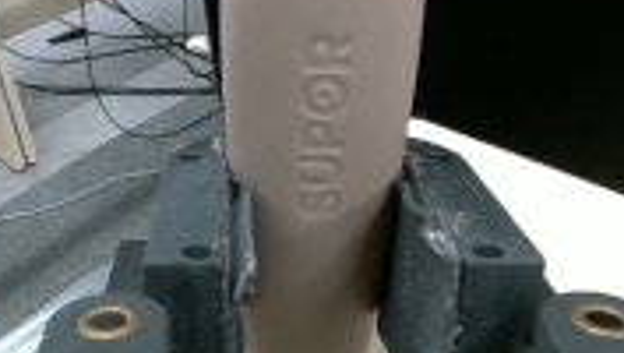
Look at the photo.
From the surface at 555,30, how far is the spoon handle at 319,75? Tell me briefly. The surface at 555,30 and the spoon handle at 319,75 sit about 134.9 cm from each other.
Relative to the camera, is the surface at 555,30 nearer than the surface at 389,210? nope
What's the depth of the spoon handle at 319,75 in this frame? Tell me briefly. The spoon handle at 319,75 is at a depth of 8.6 cm.
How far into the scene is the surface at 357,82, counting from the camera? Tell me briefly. The surface at 357,82 has a depth from the camera of 8.7 cm.
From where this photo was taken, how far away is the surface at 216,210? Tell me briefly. The distance between the lens and the surface at 216,210 is 8.7 cm.
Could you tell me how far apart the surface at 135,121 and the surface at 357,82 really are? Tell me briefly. The 3D distance between the surface at 135,121 and the surface at 357,82 comes to 199.4 cm.
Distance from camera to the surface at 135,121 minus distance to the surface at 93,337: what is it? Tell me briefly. The depth of the surface at 135,121 exceeds that of the surface at 93,337 by 195.0 cm.
